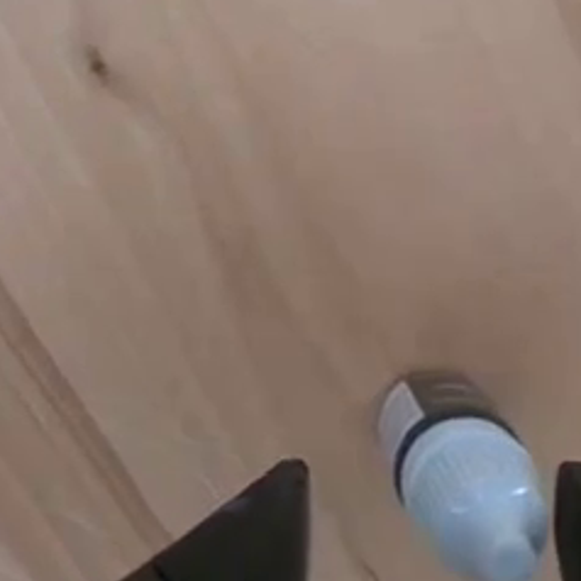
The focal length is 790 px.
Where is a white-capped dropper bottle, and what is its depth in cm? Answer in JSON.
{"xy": [465, 474], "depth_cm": 9.1}
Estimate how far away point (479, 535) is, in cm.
8.7
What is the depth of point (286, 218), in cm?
11.4
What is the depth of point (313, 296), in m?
0.117
